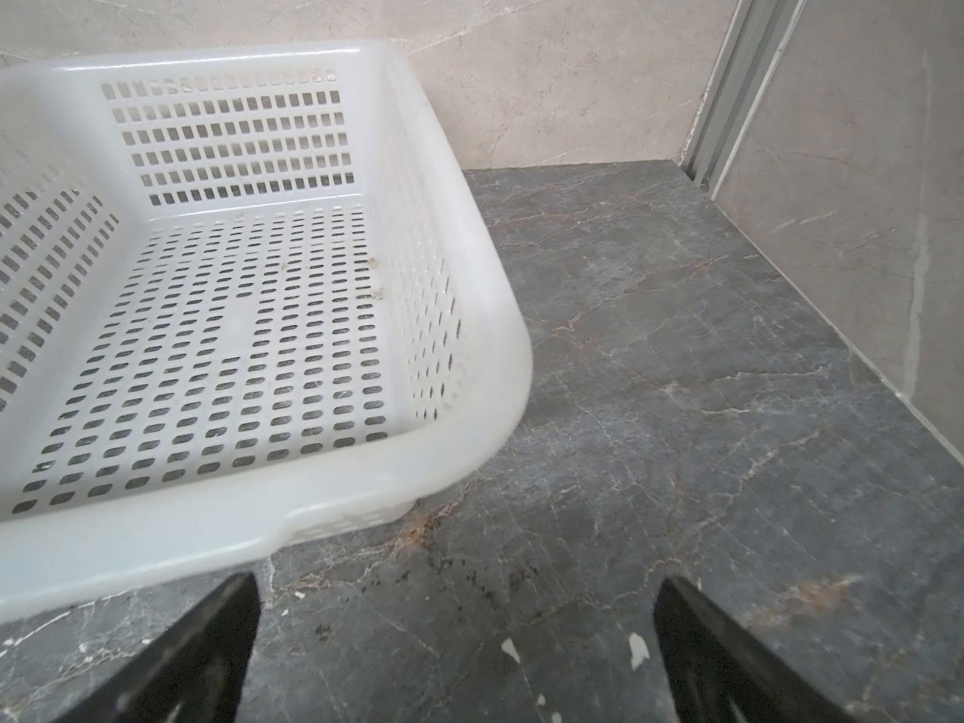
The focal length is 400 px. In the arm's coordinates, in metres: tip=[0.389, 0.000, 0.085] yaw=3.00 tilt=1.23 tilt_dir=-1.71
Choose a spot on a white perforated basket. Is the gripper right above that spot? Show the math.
White perforated basket: at (220, 350)
Spot straight below the gripper: (464, 661)
Offset right in the image ≈ -0.148 m
Offset up in the image ≈ 0.146 m
Image right, in the arm's axes = (cos(yaw), sin(yaw)) = (cos(3.00), sin(3.00)) = (-0.990, 0.141)
Image up, in the arm's axes = (-sin(yaw), cos(yaw)) = (-0.141, -0.990)
Move = offset right * image right + offset up * image up = -0.148 * (-0.990, 0.141) + 0.146 * (-0.141, -0.990) = (0.126, -0.165) m
Target = tip + move = (0.389, 0.000) + (0.126, -0.165) = (0.515, -0.165) m
Distance to move = sqrt(0.126^2 + (-0.165)^2) = 0.208 m
Lined up (within 0.02 m)? 0.208 >= 0.02, so no
